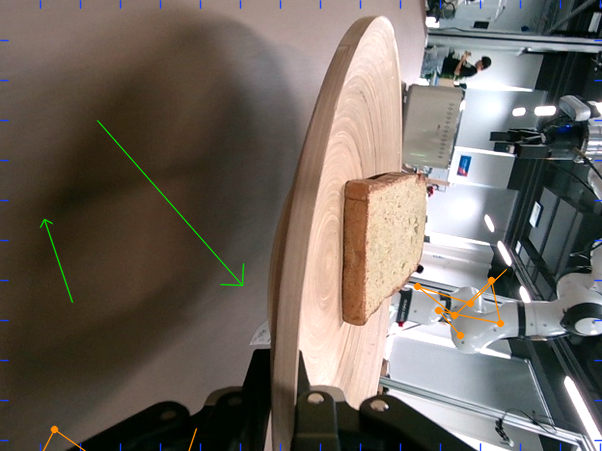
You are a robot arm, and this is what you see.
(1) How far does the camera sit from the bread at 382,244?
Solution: Around 10.4 in.
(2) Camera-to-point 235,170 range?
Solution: Around 8.9 in.
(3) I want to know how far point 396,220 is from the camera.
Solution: Around 10.9 in.
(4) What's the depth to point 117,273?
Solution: Around 5.8 in.
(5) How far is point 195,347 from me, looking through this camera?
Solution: Around 8.5 in.
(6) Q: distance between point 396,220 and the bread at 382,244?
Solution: Around 1.0 in.
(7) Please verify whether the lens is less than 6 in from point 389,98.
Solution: No.
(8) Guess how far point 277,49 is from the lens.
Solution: Around 9.8 in.
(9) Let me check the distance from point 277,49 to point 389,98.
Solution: Around 3.8 in.
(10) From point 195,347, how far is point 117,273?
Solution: Around 3.4 in.
